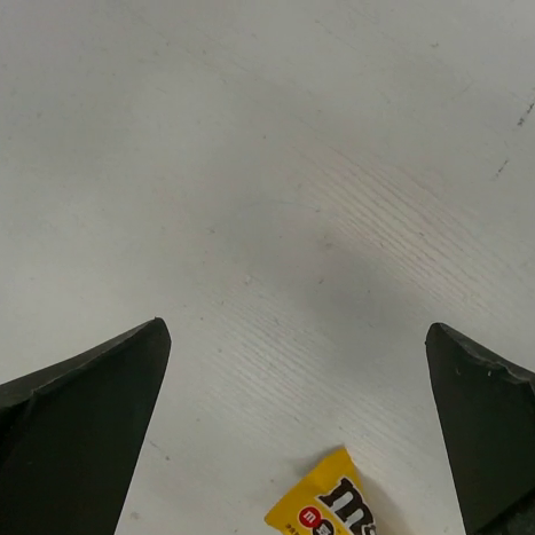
- The gripper needs to line up with the yellow packet @ [323, 512]; what side-to-side move does that take in cm?
- 1.1 centimeters right.
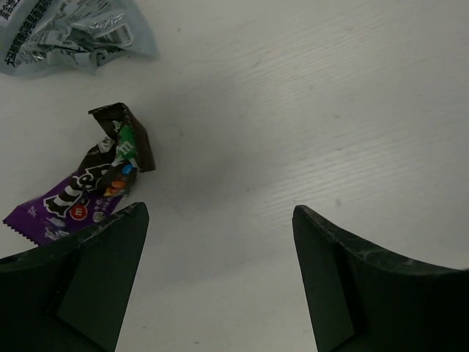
- The gripper needs to line up with the purple snack packet @ [86, 197]; what side-to-side move does that take?
a: 9.0 centimeters right
b: 9.0 centimeters left
- b
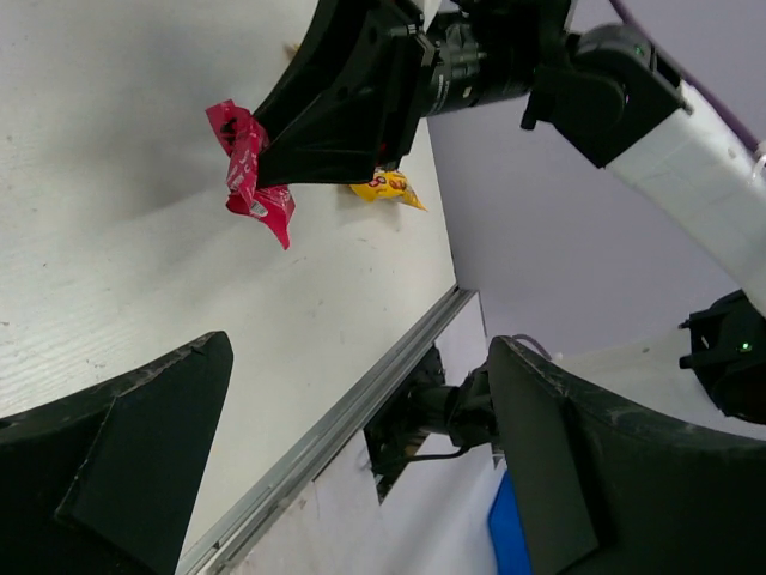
- The gripper needs to line up with the red packet @ [243, 138]; what side-to-side move does that take?
a: 7.0 centimeters right
b: 7.0 centimeters left
- b
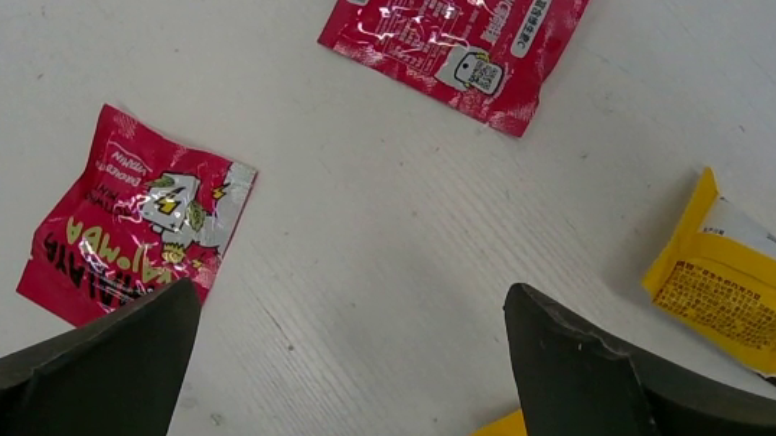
- The gripper needs to line up with the red snack packet @ [465, 5]; what side-to-side move does that take?
a: 4.6 centimeters right
b: 4.6 centimeters left
- a
